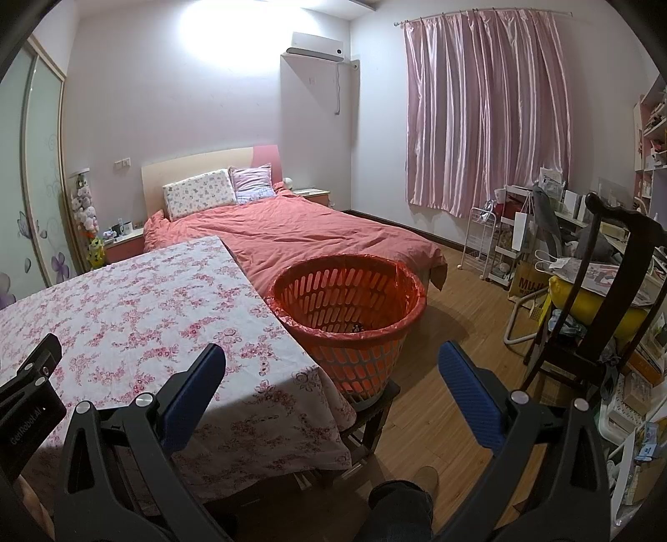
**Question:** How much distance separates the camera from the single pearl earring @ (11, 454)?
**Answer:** I'd need a view that shows the single pearl earring, and this one doesn't.

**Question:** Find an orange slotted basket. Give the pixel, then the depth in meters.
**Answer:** (350, 317), 0.61 m

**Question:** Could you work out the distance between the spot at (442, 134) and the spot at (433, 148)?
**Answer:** Straight line: 0.19 m.

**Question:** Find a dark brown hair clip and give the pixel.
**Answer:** I don't see the dark brown hair clip anywhere in the frame.

